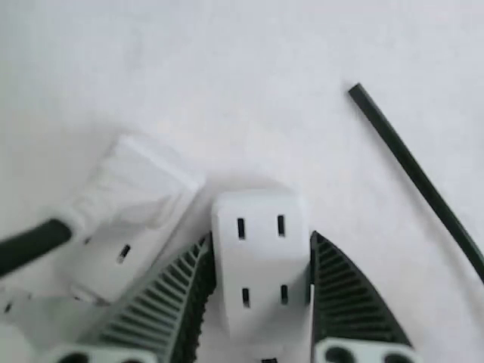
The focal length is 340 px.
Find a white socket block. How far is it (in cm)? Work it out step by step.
Pixel: (259, 226)
Opposite edges: (217, 277), (307, 269)
Apparent span = √((307 - 217)² + (277 - 269)²) = 90 px
Physical span ≈ 2.8 cm
Distance = focal length · physical span / apparent span = 340 · 2.8 / 90 = 10.6 cm
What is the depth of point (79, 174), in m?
0.12
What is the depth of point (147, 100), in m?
0.12
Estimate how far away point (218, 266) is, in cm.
10.8
